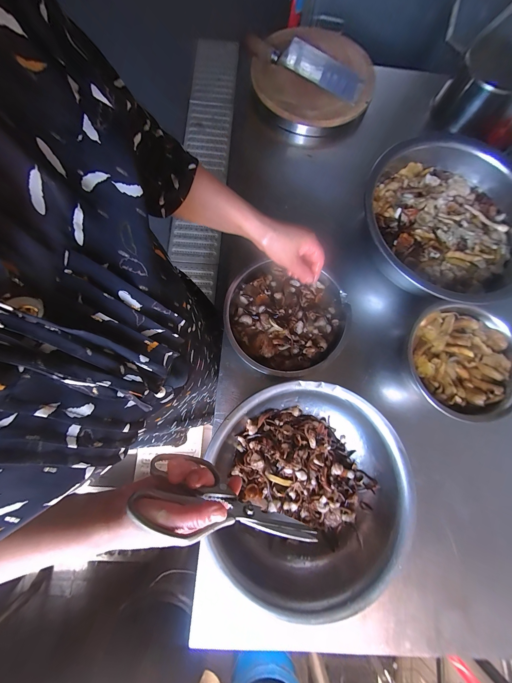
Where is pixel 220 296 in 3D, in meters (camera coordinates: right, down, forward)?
(-0.200, -0.254, 1.415)

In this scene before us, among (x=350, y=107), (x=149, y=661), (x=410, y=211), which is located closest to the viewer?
(x=410, y=211)

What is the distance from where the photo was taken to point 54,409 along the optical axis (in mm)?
164

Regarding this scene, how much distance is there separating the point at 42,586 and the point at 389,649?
1.540 metres

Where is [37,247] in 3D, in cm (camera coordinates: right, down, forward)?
(-12.4, -5.3, 14.1)

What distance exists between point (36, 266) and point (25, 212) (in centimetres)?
2.9

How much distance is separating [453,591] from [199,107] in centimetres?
240.0

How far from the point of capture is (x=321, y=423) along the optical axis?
0.491 metres

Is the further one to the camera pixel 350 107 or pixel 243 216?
pixel 350 107

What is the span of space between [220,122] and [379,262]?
5.801 ft

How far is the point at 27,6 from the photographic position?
130 millimetres

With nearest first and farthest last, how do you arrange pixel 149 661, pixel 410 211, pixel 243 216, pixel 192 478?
pixel 192 478 < pixel 243 216 < pixel 410 211 < pixel 149 661

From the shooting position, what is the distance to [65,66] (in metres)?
0.148

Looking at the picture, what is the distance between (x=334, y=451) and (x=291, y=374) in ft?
0.583

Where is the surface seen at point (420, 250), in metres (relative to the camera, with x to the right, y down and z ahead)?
(0.365, -0.201, 0.552)

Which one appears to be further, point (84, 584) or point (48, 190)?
point (84, 584)

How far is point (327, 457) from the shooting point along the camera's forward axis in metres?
0.475

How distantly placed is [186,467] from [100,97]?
0.340 m

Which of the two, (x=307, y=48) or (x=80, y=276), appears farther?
(x=307, y=48)

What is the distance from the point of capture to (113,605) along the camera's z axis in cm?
111.3

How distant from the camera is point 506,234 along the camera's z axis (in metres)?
0.584

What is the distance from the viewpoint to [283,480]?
0.443 m

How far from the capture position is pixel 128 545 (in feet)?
0.818
